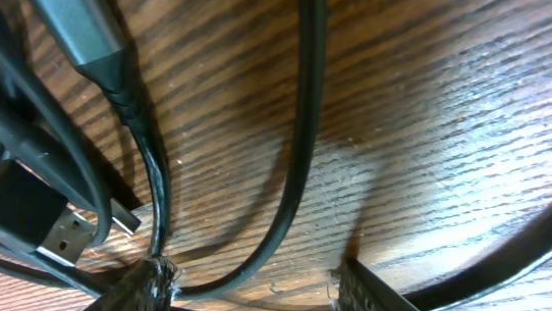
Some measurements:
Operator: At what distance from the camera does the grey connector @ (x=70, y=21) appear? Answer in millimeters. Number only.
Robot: 60
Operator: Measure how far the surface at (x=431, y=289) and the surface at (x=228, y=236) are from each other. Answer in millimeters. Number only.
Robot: 60
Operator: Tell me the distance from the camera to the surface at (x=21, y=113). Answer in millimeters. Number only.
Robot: 78
